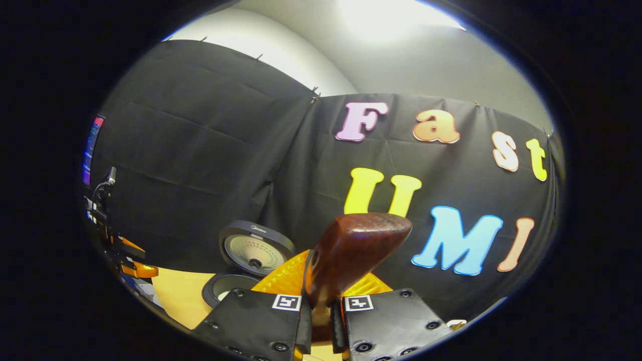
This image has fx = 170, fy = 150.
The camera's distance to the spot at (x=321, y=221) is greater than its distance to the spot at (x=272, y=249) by 0.466 m.
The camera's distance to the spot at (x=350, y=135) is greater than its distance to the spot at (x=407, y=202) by 0.278 m.
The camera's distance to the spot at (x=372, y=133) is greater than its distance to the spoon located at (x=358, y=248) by 0.771 m.
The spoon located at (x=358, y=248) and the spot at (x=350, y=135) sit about 0.928 m from each other.
